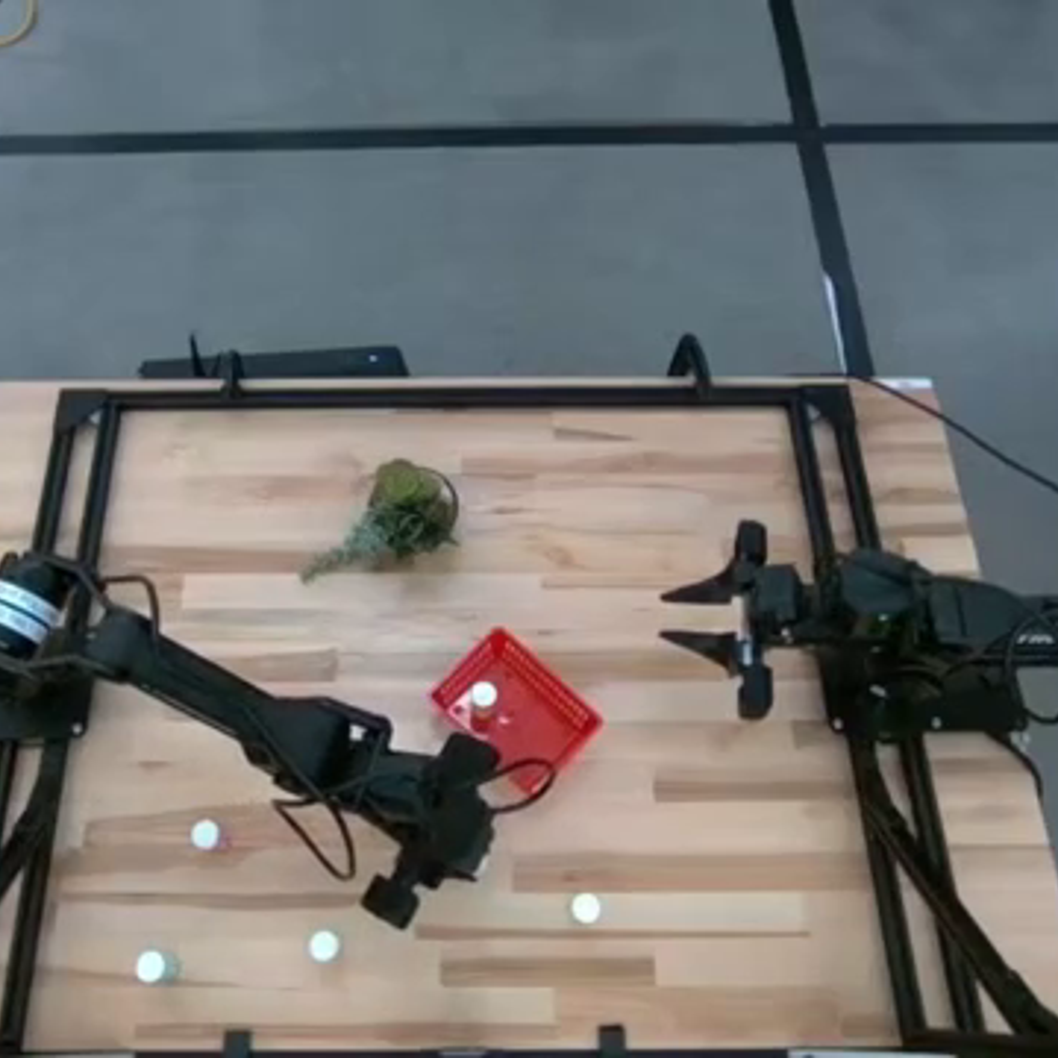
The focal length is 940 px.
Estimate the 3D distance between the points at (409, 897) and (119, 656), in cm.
34.6
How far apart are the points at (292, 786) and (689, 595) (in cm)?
42.6
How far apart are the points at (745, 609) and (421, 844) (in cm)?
38.0
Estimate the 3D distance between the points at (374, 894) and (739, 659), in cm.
39.8
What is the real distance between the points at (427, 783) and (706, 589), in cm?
35.1
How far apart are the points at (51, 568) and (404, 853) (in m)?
0.40
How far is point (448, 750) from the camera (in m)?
0.90
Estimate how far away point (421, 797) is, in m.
0.73
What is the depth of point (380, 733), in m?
0.78
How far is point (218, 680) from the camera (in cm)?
71.7
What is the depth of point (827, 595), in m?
0.88
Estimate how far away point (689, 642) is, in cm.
90.4
